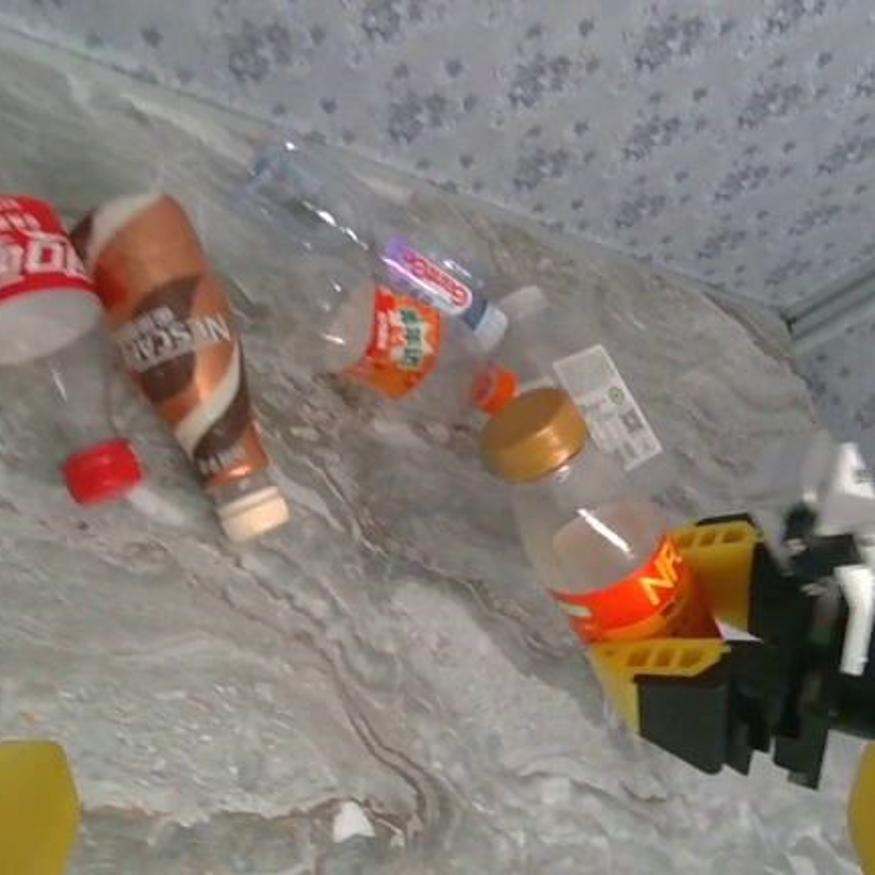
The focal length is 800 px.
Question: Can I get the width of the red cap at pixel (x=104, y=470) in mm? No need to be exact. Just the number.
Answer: 29

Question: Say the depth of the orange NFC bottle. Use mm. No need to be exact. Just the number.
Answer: 320

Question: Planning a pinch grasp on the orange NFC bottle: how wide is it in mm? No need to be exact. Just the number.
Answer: 53

